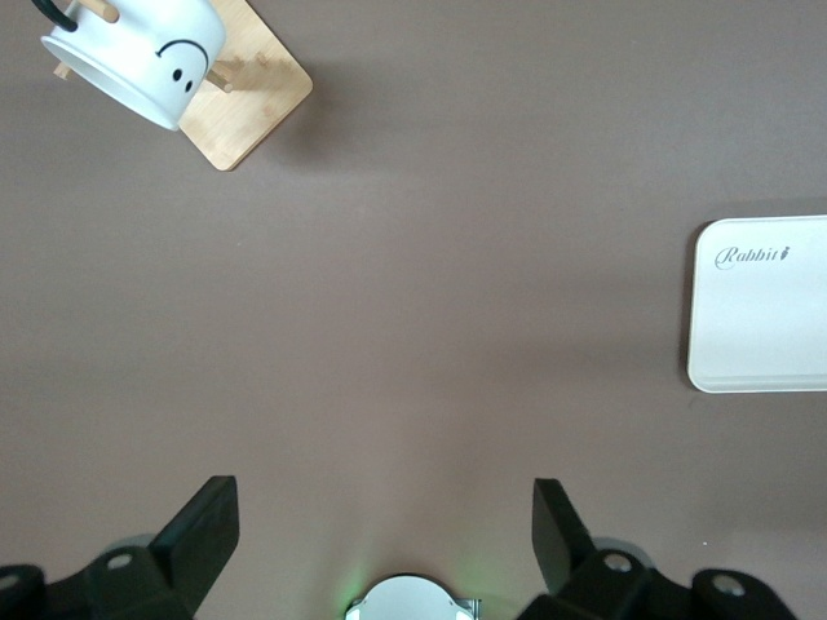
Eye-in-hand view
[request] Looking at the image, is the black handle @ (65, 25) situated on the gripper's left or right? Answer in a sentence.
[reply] I'd say left.
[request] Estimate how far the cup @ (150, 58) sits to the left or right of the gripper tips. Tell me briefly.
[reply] 0.171 m to the left.
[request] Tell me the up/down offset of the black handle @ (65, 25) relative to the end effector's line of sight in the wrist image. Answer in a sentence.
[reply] Go 0.234 m up.
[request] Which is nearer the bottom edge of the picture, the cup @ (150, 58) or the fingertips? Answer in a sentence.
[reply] The fingertips are closer to the bottom edge than the cup @ (150, 58).
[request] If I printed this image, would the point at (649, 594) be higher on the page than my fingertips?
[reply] No.
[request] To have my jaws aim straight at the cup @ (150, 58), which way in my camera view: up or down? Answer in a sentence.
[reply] Shift up.
